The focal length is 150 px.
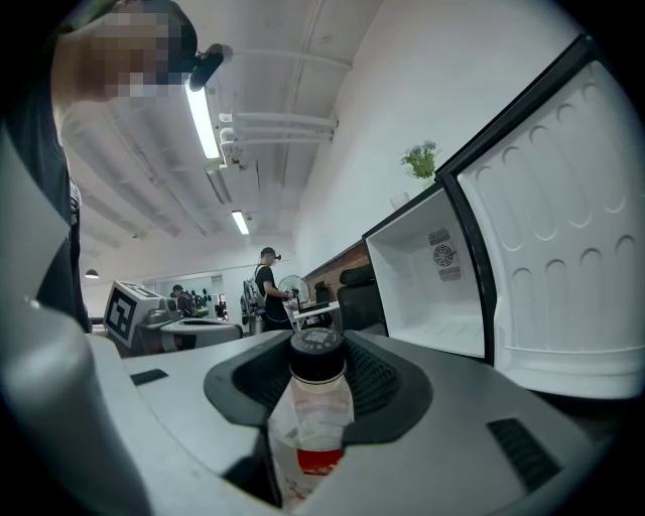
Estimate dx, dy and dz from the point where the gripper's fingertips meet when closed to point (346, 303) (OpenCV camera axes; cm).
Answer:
(23.8, 40.1, 129.2)

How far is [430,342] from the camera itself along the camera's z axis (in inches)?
15.78

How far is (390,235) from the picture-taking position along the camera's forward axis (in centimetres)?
58.6

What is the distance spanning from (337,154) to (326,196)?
646mm

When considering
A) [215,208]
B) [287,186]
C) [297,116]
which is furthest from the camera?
[215,208]

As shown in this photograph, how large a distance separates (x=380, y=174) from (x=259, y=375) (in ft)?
4.553

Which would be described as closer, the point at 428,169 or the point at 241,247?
the point at 428,169

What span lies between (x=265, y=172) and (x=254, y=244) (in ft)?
8.926

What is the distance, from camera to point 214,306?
4.242 metres

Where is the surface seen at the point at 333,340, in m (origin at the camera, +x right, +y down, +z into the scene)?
(0.008, 0.056, 0.094)

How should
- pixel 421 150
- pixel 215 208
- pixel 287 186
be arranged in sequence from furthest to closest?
pixel 215 208
pixel 287 186
pixel 421 150

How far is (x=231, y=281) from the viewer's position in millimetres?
4347

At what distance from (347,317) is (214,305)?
15.945 ft

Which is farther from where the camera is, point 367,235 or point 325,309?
point 325,309

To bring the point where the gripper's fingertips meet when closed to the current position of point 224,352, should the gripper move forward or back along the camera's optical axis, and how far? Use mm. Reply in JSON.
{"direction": "back", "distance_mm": 45}

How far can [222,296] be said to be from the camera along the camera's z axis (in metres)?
4.368

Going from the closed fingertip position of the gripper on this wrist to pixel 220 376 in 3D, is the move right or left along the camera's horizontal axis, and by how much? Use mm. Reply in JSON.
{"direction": "left", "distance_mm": 33}

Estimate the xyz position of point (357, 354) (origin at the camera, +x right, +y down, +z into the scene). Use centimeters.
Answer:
(2.1, 6.0, 8.2)

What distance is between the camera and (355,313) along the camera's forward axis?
1297mm

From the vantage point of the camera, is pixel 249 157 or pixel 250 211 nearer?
pixel 249 157

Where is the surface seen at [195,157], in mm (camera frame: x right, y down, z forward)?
(-2201, -1710, 1904)

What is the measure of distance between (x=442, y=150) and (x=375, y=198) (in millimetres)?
673

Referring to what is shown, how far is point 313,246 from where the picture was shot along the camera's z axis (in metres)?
3.117

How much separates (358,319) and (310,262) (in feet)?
7.658

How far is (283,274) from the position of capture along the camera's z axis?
4.678m

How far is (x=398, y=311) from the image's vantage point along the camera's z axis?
58.5 cm

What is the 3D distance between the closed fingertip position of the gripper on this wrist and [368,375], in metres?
0.051
